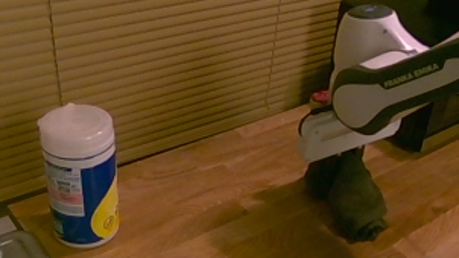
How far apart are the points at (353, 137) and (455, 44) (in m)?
0.348
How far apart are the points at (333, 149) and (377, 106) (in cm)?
23.1
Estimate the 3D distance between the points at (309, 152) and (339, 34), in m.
0.201
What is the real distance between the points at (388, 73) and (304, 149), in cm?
25.9
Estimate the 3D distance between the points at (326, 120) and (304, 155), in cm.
7.0
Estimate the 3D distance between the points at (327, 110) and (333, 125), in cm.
2.8
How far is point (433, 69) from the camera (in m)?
0.729
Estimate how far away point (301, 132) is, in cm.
99.2
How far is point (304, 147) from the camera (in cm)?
100.2
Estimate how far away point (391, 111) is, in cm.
79.6
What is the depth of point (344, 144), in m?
1.034
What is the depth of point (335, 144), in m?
1.023
